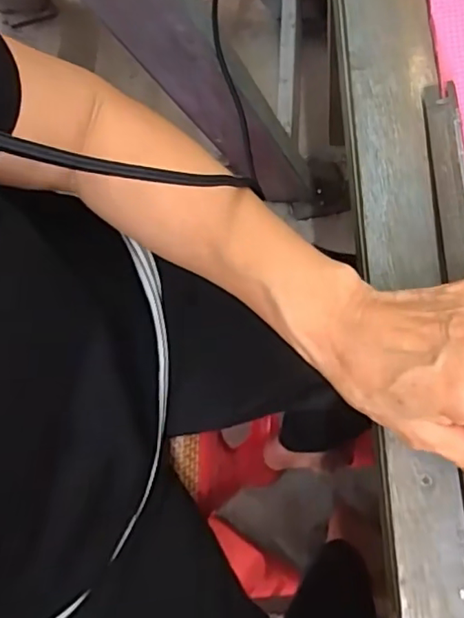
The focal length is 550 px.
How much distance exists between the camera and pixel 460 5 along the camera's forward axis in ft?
1.008

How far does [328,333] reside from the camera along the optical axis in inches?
11.15

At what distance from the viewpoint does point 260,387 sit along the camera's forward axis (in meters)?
0.566

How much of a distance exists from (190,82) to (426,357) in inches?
20.27

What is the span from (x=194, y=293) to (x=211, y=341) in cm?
5.0

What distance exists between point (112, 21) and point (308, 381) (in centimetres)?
42.9

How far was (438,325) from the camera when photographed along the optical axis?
263 mm

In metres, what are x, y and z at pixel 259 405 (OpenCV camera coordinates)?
(0.034, 0.085, 0.567)

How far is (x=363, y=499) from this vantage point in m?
0.987

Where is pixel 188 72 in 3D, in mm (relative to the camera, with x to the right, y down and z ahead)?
(-52, -288, 633)

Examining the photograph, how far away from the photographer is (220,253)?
0.308 meters

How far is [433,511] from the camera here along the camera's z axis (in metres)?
0.321

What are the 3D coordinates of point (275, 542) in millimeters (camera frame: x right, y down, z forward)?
(87, 362, 1016)

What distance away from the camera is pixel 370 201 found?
1.084 feet

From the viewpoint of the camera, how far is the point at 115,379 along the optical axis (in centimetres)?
39.7
